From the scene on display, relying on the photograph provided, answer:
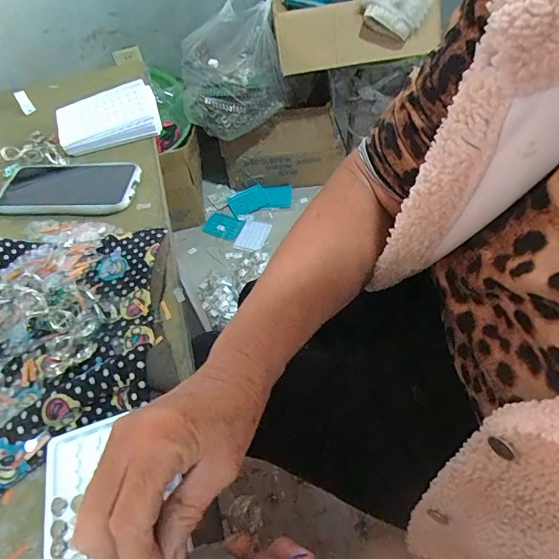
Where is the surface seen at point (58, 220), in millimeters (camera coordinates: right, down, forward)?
(-260, -69, 487)

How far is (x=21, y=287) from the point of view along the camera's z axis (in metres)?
0.413

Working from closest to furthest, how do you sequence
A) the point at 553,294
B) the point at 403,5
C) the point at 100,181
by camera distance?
1. the point at 553,294
2. the point at 100,181
3. the point at 403,5

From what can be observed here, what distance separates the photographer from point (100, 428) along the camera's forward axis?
0.325 m

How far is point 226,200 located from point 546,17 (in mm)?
1412

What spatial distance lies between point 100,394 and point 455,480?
0.268m

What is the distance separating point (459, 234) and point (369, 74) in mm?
1083

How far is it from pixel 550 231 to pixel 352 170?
17.4cm

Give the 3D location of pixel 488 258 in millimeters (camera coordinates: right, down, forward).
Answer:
(120, -12, 242)

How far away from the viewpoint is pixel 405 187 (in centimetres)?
31.6

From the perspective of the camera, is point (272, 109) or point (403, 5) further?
point (272, 109)

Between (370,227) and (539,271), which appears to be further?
(370,227)

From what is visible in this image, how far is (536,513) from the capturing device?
239mm

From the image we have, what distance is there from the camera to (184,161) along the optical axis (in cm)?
131.5

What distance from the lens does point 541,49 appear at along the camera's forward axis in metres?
0.170

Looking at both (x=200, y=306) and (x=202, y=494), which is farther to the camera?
(x=200, y=306)

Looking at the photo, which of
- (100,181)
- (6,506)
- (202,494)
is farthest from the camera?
(100,181)

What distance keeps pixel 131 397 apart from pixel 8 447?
96 millimetres

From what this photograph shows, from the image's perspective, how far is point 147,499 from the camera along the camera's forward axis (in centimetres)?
19.6

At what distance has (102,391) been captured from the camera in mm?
330

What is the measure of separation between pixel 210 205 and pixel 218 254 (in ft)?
0.823

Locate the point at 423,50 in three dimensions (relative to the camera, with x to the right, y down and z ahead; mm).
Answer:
(372, -592, 1074)

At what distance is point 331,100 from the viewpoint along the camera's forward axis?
4.312ft
